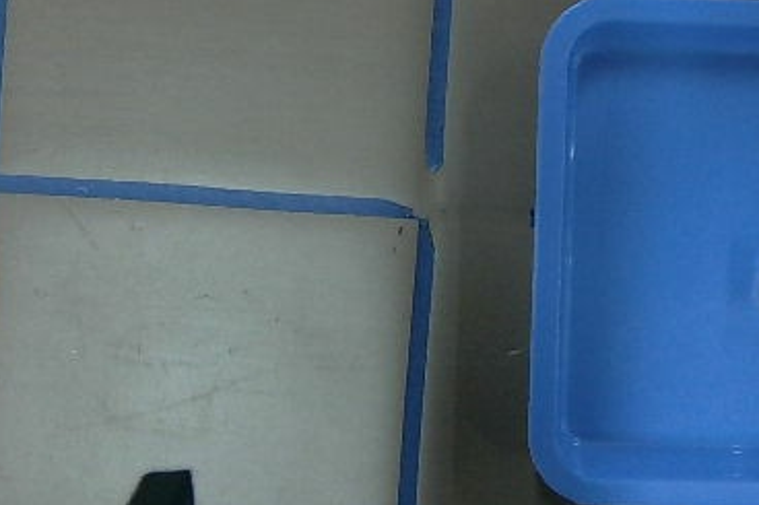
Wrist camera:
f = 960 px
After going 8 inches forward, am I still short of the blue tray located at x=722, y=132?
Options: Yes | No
Yes
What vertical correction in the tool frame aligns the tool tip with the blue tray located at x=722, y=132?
Up by 0.7 inches.
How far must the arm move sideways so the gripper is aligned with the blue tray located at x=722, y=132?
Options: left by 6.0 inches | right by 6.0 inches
right by 6.0 inches
